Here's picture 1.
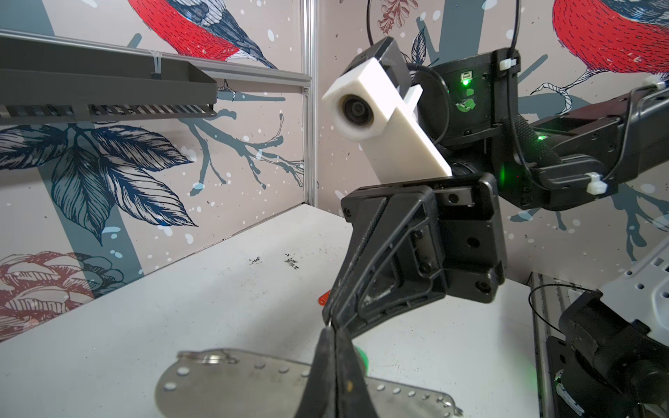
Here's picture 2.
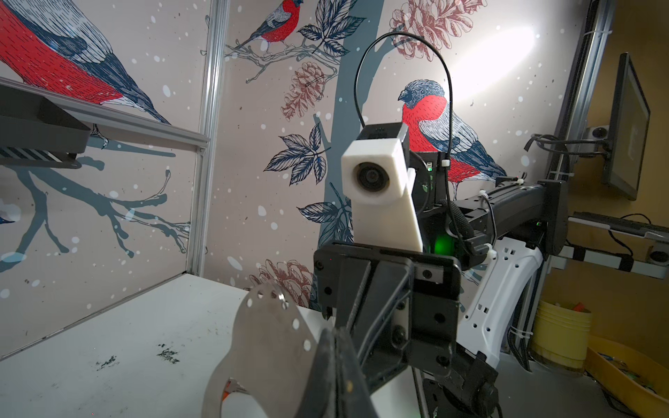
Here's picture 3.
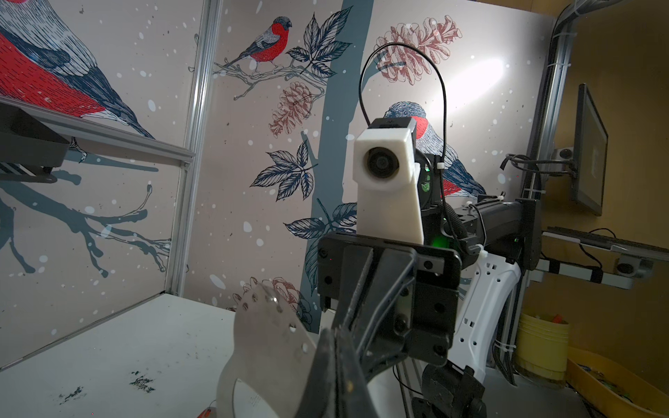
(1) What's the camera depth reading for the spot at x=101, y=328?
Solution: About 0.540 m.
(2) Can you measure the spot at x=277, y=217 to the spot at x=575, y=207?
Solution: About 0.843 m.
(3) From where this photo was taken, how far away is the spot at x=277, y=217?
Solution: About 0.739 m.
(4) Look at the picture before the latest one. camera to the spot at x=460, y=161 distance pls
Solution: About 0.643 m.
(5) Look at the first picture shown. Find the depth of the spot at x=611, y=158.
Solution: About 0.185 m.
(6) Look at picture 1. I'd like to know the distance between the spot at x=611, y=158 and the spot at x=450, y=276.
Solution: About 0.170 m.
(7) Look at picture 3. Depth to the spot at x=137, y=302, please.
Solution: About 0.687 m.
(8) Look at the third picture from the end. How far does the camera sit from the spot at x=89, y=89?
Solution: About 0.316 m.
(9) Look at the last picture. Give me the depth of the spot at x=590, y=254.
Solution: About 0.628 m.
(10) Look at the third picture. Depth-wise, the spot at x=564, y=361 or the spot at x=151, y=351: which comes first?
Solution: The spot at x=151, y=351.
